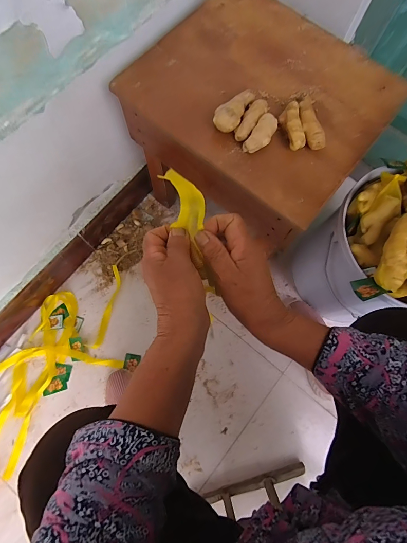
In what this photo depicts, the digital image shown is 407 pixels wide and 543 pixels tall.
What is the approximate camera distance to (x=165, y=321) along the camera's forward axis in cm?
26.7

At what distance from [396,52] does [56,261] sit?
96.2cm

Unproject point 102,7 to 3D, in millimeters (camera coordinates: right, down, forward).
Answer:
(-151, -393, 443)

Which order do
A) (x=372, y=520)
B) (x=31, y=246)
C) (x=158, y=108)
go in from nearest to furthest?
(x=372, y=520) < (x=158, y=108) < (x=31, y=246)

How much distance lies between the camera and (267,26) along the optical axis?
1.830 ft

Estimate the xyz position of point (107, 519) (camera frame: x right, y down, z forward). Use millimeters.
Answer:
(-72, 184, 221)

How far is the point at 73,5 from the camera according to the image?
41.5 cm

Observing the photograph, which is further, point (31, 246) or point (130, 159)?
point (130, 159)

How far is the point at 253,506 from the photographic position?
676 mm

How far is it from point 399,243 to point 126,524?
0.498 m

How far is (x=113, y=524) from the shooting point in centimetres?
22.1

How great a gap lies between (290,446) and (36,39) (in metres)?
0.919

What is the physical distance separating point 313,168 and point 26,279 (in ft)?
2.071

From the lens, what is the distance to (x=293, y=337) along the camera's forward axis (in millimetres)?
282

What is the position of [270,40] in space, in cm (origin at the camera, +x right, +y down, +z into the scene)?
(12.3, -42.7, 55.0)

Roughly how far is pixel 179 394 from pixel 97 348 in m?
0.563

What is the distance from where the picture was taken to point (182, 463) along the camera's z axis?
2.267ft

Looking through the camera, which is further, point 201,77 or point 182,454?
point 182,454

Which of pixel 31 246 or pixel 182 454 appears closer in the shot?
pixel 31 246

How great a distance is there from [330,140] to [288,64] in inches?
6.83

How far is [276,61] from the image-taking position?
0.536m

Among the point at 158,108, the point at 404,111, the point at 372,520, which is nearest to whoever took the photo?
the point at 372,520

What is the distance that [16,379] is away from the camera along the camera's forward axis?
0.739 m
